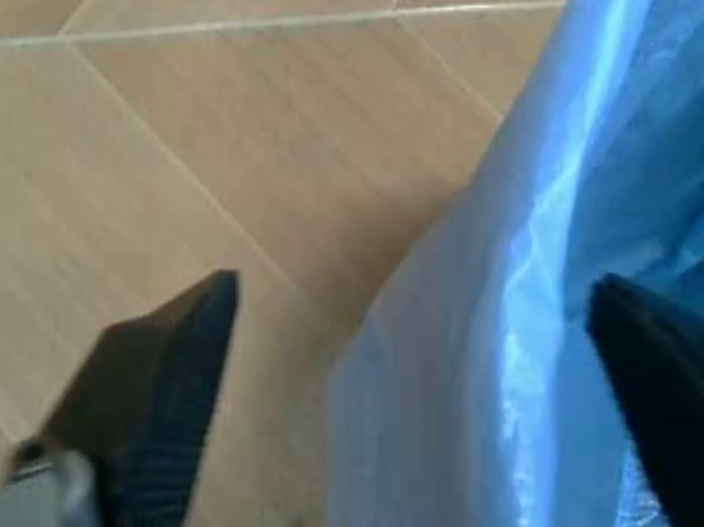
Q1. Which is closer to the camera if you compare the spot at column 520, row 10 and the spot at column 0, row 364?
A1. spot at column 0, row 364

Q2. How far is the spot at column 300, row 228 located from the spot at column 0, row 364? Give it in inches. Just the number.
A2. 6.4

Q3. Now find how far the spot at column 369, row 266 is from the spot at column 38, row 272. Give it in inches. Just the number.
A3. 6.9

Q4. What's the camera's distance to the spot at column 300, row 228? Give it in inches. Just the number.
A4. 13.5

Q5. From this vantage point, how far off is the spot at column 369, row 266? Give it in inches. Just the number.
A5. 13.4

Q6. Report the depth value at the spot at column 287, row 296. Give it in inches. Just the number.
A6. 13.1

